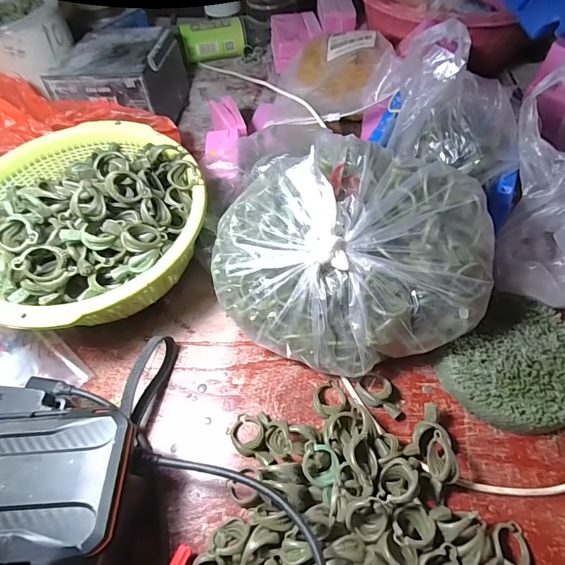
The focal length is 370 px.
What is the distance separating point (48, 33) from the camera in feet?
1.36

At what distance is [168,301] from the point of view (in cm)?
34.0

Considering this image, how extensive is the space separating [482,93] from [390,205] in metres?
0.12

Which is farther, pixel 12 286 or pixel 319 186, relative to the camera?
pixel 12 286

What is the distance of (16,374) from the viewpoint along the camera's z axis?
0.30 metres

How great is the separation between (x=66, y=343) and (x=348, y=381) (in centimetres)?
22.9

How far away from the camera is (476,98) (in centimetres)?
28.0

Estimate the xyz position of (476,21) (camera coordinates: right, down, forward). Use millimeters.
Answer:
(211, -282, 402)

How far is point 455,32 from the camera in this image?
256mm

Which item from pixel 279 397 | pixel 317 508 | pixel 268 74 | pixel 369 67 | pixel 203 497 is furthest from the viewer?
pixel 268 74

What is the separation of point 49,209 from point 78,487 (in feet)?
0.61

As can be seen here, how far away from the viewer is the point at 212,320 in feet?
1.07

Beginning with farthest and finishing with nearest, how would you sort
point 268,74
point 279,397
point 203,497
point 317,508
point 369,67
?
1. point 268,74
2. point 369,67
3. point 279,397
4. point 203,497
5. point 317,508

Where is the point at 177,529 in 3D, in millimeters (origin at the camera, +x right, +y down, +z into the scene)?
(-68, 160, 240)

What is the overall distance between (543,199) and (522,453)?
7.25 inches

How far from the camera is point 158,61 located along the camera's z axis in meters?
0.43

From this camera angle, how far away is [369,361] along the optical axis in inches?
10.35

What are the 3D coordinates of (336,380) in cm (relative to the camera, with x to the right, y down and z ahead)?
(4.2, 7.6, 28.7)

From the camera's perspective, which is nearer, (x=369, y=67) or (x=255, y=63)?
(x=369, y=67)

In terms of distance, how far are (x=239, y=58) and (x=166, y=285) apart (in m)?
0.44

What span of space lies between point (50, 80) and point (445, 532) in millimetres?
537

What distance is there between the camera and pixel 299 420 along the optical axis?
0.27 meters
